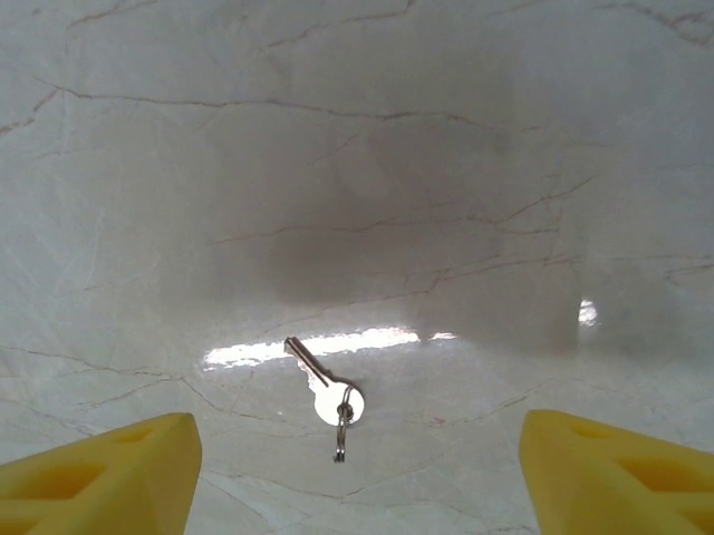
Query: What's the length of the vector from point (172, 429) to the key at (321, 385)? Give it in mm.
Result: 49 millimeters
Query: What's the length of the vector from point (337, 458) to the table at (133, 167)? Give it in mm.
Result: 96 millimeters
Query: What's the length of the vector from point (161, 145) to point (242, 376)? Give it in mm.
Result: 68 millimeters
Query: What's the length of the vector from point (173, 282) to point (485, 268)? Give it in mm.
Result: 85 millimeters
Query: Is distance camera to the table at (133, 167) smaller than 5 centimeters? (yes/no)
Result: No
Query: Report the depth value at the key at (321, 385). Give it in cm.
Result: 12 centimeters
